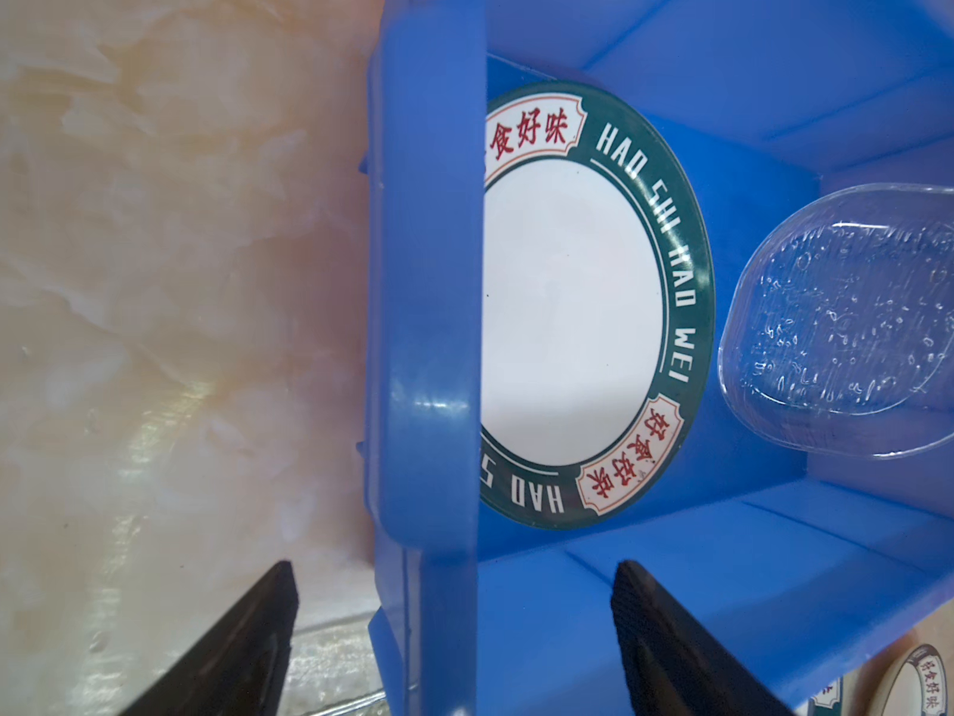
gripper lateral delta to the blue plastic bin near (797, 98) ... right: 17.0 centimetres
in-plane offset from the tool axis to the round lettered plate near (598, 304) ... right: 7.2 centimetres and up: 1.8 centimetres
the blue plastic bin near (797, 98) up/down offset (gripper frame) ... up: 10.3 centimetres
forward distance from the fingertips along the gripper's pointing direction to the round lettered plate near (598, 304) ... 12.3 centimetres
